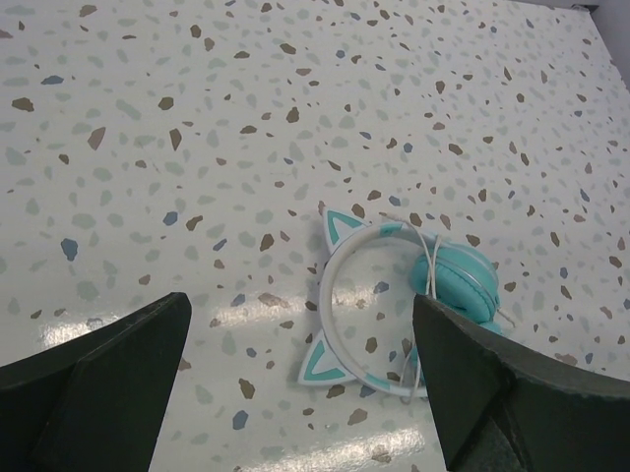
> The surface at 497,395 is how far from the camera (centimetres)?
approximately 8.5 cm
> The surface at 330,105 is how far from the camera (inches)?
approximately 18.6 in
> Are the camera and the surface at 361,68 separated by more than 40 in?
no
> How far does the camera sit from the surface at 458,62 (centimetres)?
approximately 56.7 cm
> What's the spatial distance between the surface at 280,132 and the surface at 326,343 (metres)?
approximately 0.242 m
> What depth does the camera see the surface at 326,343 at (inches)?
approximately 13.7 in
